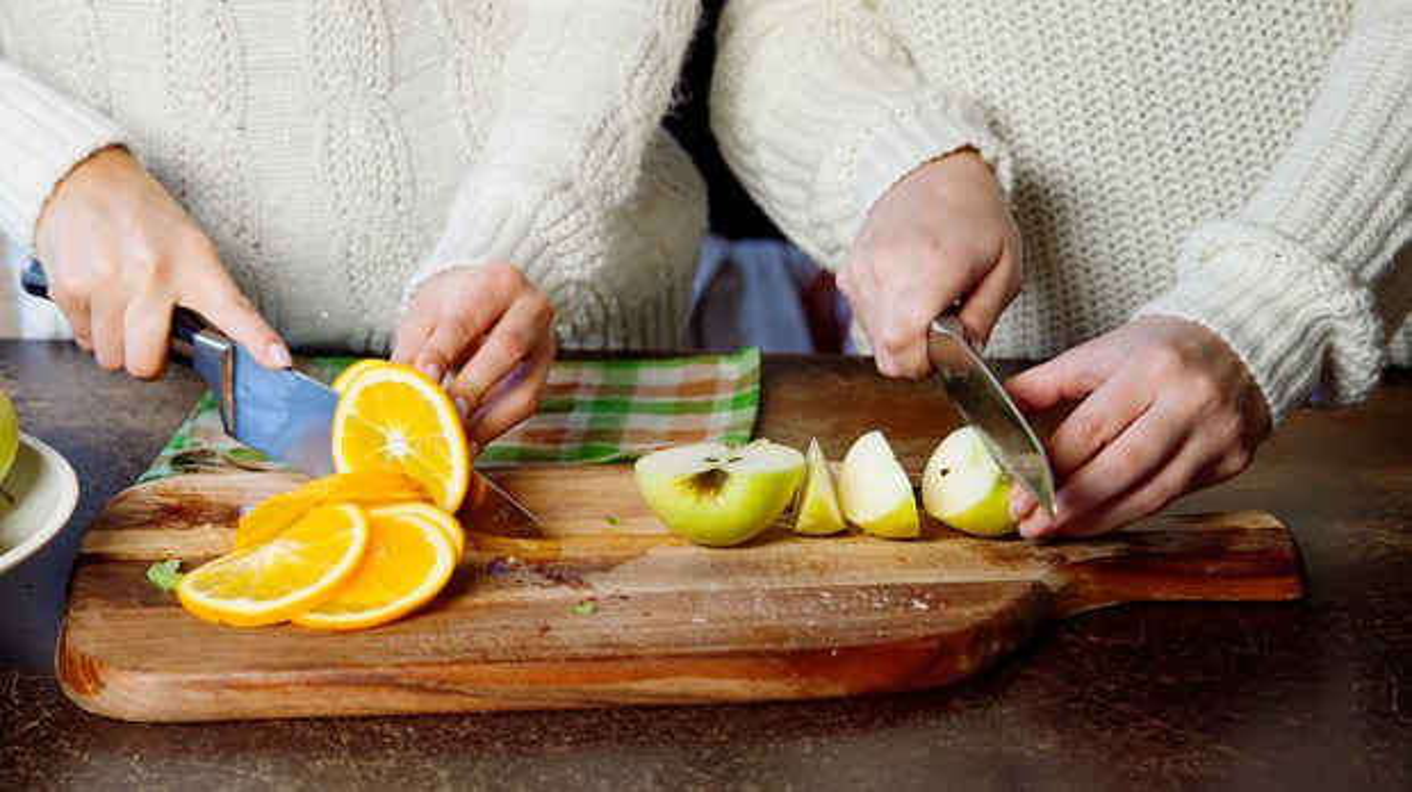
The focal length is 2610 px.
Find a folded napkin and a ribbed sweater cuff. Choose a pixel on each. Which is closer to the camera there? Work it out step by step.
Folded napkin: at (559, 422), depth ~ 135.9 cm
Ribbed sweater cuff: at (1278, 315), depth ~ 118.1 cm
Compare the depths: 118.1 < 135.9
Closer: ribbed sweater cuff
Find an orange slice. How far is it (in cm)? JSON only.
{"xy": [324, 492], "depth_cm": 113.2}
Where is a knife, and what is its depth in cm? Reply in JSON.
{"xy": [290, 413], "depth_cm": 123.7}
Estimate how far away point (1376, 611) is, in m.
1.15
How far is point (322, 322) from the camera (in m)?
1.44
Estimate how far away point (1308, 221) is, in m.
1.21
